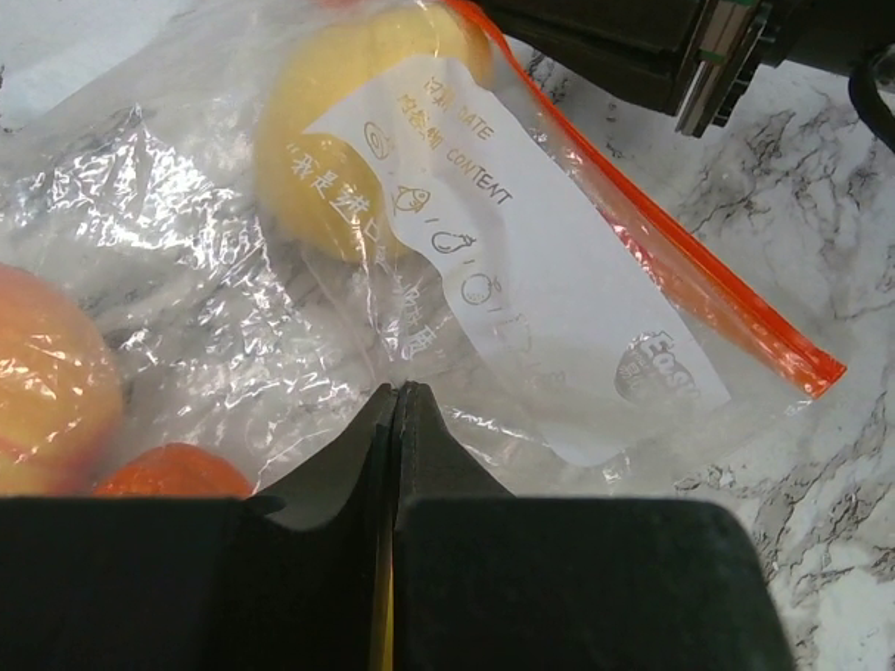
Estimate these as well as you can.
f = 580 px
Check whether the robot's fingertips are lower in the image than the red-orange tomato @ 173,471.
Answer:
No.
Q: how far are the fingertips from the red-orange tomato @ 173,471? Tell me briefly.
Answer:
The red-orange tomato @ 173,471 sits 6.0cm from the gripper's fingertips.
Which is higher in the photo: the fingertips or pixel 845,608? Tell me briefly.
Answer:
In the photo, the fingertips appear higher than pixel 845,608.
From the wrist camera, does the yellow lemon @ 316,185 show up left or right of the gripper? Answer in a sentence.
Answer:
Relative to the end effector, the yellow lemon @ 316,185 falls on the left.
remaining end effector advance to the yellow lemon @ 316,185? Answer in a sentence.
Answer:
The approach-axis offset between the TCP and the yellow lemon @ 316,185 is 5.9cm.
